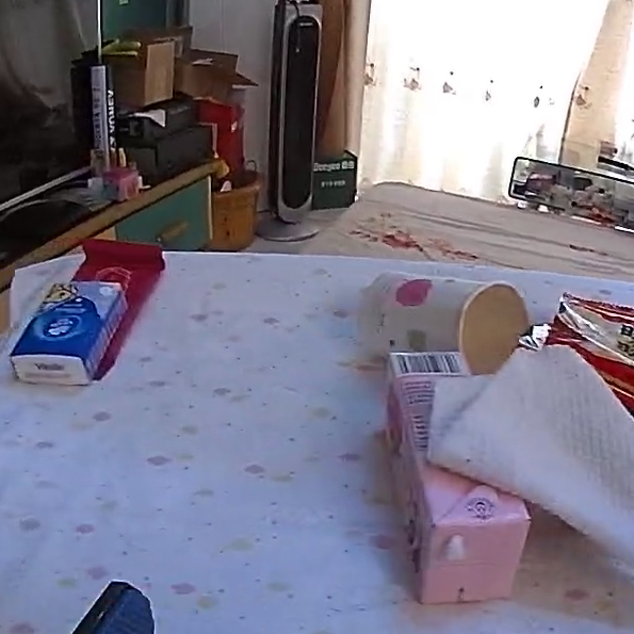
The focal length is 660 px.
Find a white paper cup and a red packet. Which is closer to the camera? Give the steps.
White paper cup: pixel (404, 311), depth ≈ 36.5 cm
Red packet: pixel (126, 263), depth ≈ 44.3 cm
Comparison: 36.5 < 44.3
Closer: white paper cup
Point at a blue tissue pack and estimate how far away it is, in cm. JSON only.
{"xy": [66, 341], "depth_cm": 35.6}
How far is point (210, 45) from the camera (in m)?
2.143
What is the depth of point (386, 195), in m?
2.441
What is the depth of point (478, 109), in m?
2.627
